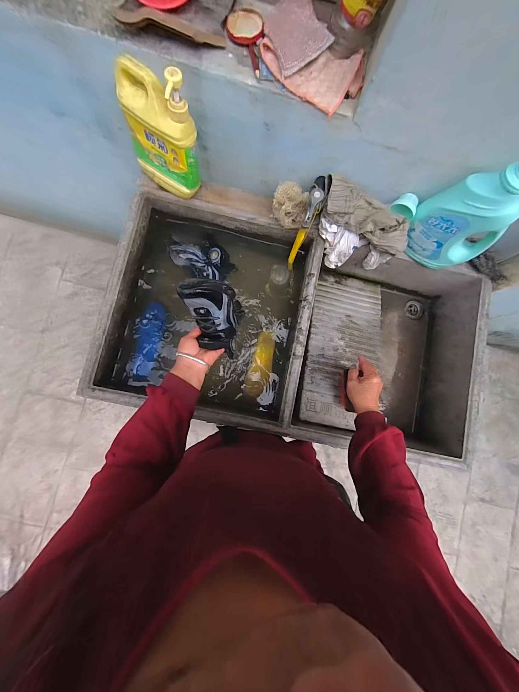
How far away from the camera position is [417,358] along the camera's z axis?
0.820 metres

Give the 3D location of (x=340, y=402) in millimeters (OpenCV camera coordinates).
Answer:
(219, 153, 679)

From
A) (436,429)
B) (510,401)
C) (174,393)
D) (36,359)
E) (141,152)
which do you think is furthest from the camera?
(510,401)

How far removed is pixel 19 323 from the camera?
1.209 m

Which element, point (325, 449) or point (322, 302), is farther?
point (325, 449)

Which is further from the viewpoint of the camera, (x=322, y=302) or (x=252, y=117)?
(x=322, y=302)

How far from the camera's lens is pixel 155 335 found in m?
0.670

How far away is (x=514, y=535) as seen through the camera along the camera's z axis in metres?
1.338

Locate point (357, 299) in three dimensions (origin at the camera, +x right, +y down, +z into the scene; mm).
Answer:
(307, -147, 787)

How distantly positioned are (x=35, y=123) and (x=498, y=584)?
105.58 inches

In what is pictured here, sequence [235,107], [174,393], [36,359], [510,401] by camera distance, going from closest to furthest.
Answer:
[174,393], [235,107], [36,359], [510,401]

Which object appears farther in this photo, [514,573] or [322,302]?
[514,573]

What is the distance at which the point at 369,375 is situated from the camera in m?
0.539

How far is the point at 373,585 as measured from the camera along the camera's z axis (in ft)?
0.643

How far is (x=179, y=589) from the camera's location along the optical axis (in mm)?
173

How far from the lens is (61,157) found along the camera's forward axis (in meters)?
0.771

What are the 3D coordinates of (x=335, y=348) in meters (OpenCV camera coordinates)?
(0.221, 0.009, 0.723)

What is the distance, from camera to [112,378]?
2.145 feet

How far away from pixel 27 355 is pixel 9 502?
2.205 ft

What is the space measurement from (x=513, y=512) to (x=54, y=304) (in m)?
2.616

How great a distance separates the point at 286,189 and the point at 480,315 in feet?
1.980

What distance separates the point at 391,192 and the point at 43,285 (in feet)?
4.937

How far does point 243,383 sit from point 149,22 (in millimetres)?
706
